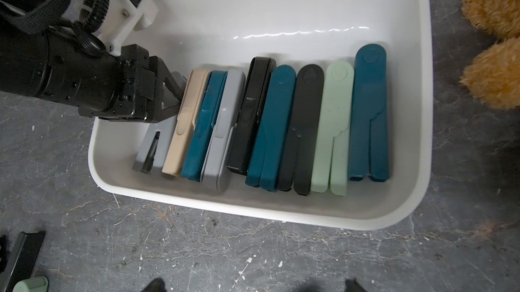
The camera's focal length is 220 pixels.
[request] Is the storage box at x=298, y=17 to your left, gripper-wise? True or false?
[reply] False
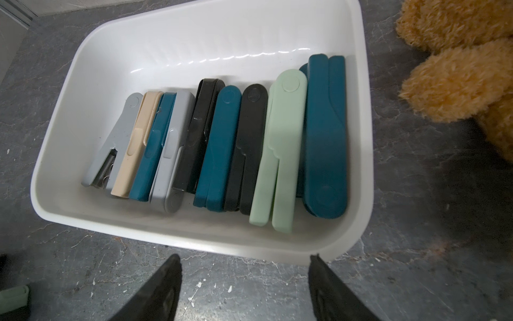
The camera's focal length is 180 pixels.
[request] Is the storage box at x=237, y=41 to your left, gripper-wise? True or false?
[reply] True
